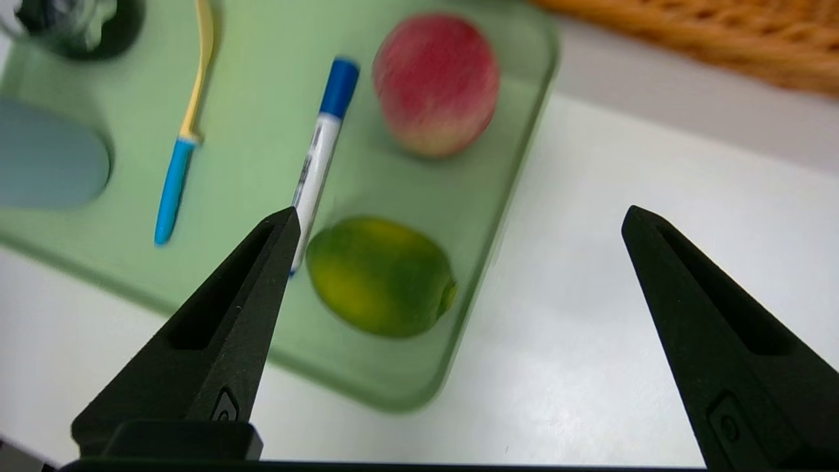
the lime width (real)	85 mm
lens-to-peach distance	210 mm
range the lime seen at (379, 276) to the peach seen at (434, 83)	99 mm
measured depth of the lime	215 mm
